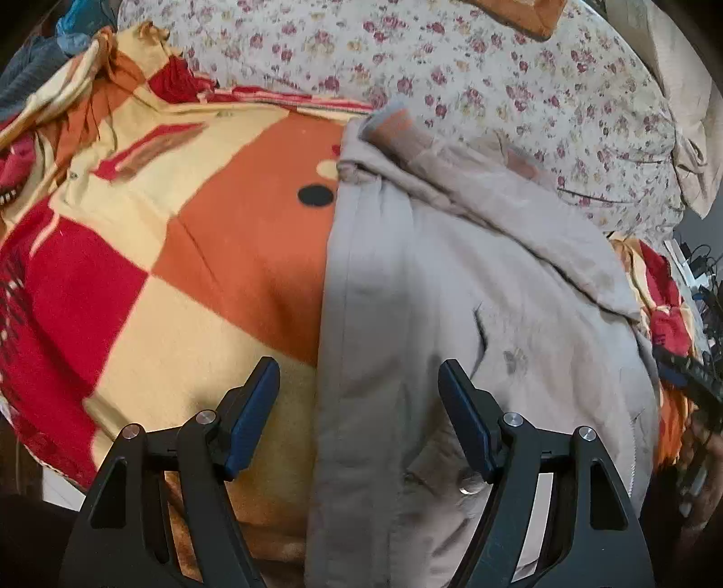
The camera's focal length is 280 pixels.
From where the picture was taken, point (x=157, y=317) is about 12.1 cm away.
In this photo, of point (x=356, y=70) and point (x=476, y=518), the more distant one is point (x=356, y=70).
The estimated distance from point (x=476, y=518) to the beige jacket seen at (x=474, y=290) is 13.9 cm.
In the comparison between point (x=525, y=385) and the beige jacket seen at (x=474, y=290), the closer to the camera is point (x=525, y=385).
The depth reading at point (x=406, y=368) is 12.5 cm.
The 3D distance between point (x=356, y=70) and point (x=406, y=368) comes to 42.4 cm.
